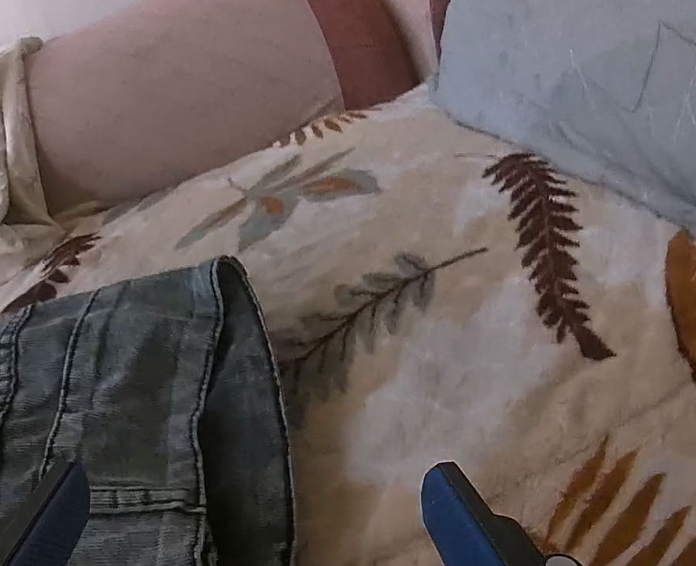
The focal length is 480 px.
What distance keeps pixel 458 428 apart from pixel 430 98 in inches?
16.14

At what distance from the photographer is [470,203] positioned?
1.098ft

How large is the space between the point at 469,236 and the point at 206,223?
211 mm

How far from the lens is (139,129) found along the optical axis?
1.508 feet

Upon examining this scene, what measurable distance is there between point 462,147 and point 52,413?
375mm

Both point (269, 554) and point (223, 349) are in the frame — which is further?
point (223, 349)

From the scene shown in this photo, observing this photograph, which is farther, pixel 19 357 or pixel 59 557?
pixel 19 357

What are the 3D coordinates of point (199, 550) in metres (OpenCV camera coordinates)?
(-0.044, 0.083, 0.128)

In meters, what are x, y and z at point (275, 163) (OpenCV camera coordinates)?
(-0.068, -0.117, 0.457)

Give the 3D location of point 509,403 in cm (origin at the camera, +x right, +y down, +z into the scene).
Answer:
(7.2, 5.0, 19.8)

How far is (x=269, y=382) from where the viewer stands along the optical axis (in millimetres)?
199

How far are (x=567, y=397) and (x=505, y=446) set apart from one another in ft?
0.135

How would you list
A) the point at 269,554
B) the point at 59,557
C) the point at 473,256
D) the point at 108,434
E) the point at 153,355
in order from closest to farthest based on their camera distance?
the point at 59,557 → the point at 269,554 → the point at 108,434 → the point at 153,355 → the point at 473,256

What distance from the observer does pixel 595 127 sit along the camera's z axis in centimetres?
32.8

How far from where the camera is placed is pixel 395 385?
0.713 ft

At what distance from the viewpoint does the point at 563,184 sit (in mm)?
338

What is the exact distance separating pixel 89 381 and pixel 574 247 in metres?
0.283

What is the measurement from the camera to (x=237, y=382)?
20.2cm

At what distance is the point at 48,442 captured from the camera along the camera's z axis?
16.0 cm

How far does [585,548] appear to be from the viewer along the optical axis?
140 mm

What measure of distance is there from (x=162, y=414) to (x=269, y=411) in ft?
0.157

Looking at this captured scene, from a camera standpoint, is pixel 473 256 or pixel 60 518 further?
pixel 473 256

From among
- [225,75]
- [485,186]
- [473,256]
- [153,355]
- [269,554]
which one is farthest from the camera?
[225,75]
